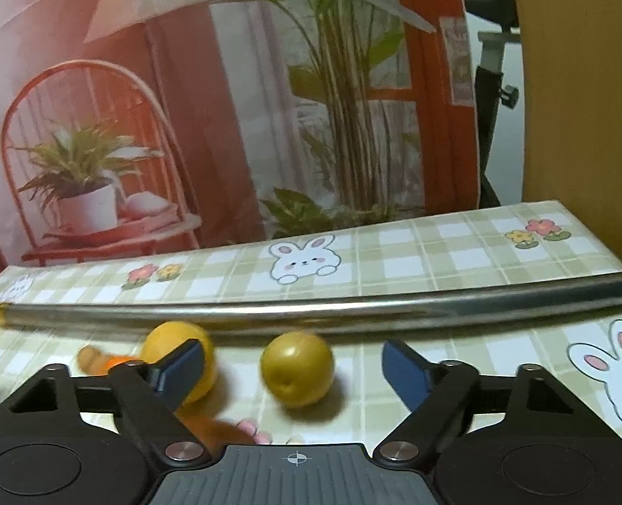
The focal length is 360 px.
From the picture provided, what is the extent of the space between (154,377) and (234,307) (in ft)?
0.702

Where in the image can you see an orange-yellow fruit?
(169, 338)

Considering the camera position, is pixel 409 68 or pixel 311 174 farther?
pixel 311 174

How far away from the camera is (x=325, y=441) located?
0.700ft

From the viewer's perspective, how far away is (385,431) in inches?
8.33

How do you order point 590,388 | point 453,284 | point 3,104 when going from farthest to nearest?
point 3,104 > point 453,284 > point 590,388

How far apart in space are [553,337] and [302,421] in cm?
20.3

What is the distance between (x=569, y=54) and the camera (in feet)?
1.055

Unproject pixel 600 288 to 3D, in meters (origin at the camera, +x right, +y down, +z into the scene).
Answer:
(0.247, 0.029, 0.239)

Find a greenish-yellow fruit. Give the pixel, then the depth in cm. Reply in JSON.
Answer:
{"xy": [296, 368], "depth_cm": 22.1}

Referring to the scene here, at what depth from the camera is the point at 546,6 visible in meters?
0.315

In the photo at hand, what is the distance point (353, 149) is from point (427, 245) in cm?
29.7

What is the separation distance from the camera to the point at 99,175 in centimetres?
62.4

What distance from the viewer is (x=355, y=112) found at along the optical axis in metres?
0.590

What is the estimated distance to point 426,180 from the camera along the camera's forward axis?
649mm

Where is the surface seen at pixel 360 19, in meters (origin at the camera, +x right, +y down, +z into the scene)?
(0.084, -0.379, 0.507)

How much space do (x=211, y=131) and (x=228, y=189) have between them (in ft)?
0.380

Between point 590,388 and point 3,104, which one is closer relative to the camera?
point 590,388

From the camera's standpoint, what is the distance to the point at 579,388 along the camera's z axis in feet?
0.632
